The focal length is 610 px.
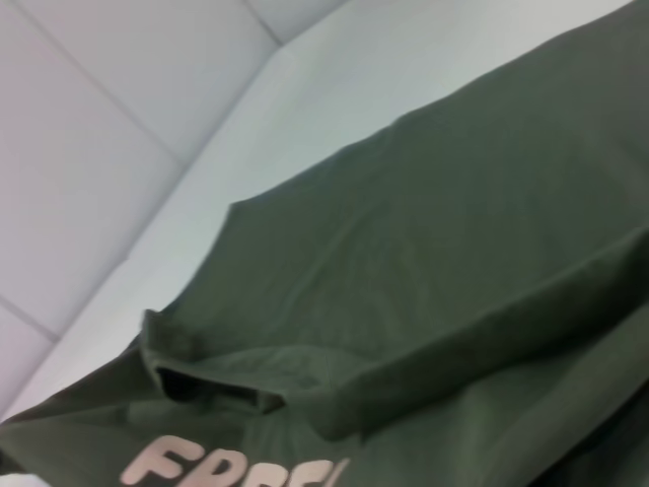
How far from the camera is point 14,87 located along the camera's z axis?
0.954 metres

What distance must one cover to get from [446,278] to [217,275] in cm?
31.3

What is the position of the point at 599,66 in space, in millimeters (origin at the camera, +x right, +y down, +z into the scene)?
(187, -125, 430)

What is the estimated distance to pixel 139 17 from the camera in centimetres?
111.8

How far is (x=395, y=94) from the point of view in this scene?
0.668 m

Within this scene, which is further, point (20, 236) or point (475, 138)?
point (20, 236)

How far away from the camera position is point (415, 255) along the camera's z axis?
0.425 metres

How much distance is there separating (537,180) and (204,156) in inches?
31.86

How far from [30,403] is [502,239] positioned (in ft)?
2.269

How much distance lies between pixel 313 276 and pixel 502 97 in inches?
8.13

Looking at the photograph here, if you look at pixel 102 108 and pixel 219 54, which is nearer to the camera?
pixel 102 108

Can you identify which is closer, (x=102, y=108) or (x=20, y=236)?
(x=20, y=236)

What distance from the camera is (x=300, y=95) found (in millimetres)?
939

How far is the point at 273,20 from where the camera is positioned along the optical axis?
1.271m

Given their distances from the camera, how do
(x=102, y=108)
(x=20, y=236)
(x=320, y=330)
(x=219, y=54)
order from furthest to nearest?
(x=219, y=54)
(x=102, y=108)
(x=20, y=236)
(x=320, y=330)

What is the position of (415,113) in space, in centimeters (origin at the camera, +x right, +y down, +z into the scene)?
(8.1, -12.7, 58.7)

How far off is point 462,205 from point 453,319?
0.103 metres

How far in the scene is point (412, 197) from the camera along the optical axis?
0.479 m

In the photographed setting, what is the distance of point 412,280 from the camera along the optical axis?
40.7 cm

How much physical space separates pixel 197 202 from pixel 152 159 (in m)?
0.222

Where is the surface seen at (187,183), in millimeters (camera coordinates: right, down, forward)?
(-245, -108, 1055)

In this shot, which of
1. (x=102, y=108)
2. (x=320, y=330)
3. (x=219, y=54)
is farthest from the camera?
(x=219, y=54)

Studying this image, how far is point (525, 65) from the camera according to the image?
1.654ft
